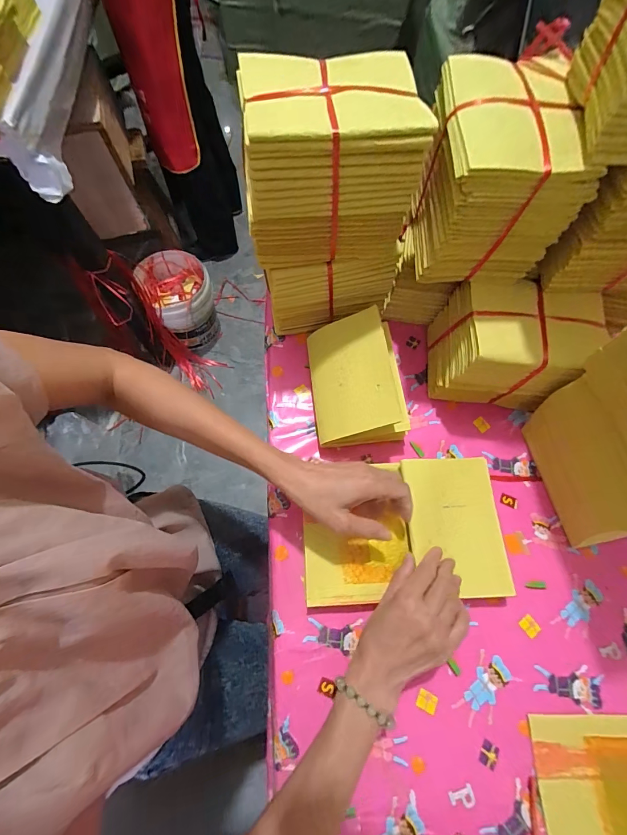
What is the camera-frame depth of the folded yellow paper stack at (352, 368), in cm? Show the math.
Edges: (344, 317), (365, 443)
Physical size across the line of sight ≈ 16.7 cm
Size in pixels = √((365 − 344)² + (443 − 317)²) = 128 px
Focal length ≈ 350 px
Depth = focal length × physical size / size in pixels = 350 × 16.7 / 128 = 45.7 cm
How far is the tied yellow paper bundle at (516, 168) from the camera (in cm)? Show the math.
Edges: (505, 59), (505, 279)
Physical size across the line of sight ≈ 23.6 cm
Size in pixels = 279 − 59 = 220 px
Depth = focal length × physical size / size in pixels = 350 × 23.6 / 220 = 37.5 cm
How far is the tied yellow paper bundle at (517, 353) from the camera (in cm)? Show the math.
Edges: (426, 337), (609, 337)
Physical size across the line of sight ≈ 24.4 cm
Size in pixels = 609 − 426 = 183 px
Depth = focal length × physical size / size in pixels = 350 × 24.4 / 183 = 46.7 cm
